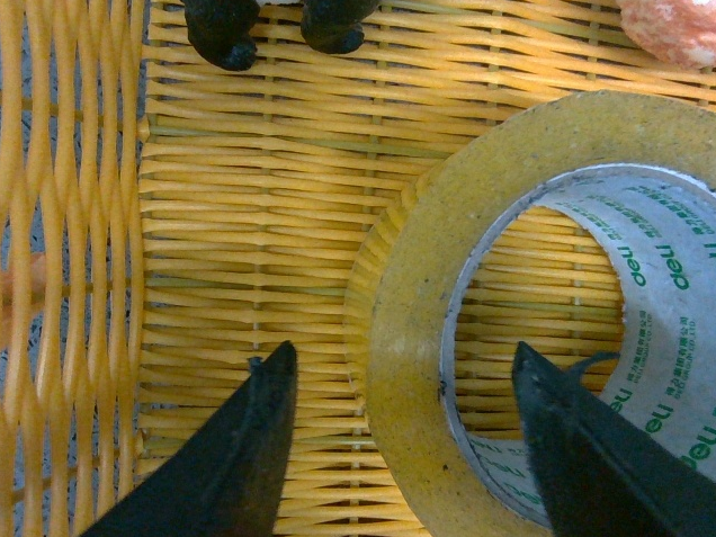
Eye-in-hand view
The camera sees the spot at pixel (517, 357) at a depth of 99 mm.
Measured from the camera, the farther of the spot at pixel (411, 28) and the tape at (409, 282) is the spot at pixel (411, 28).
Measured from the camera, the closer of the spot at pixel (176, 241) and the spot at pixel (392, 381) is the spot at pixel (392, 381).
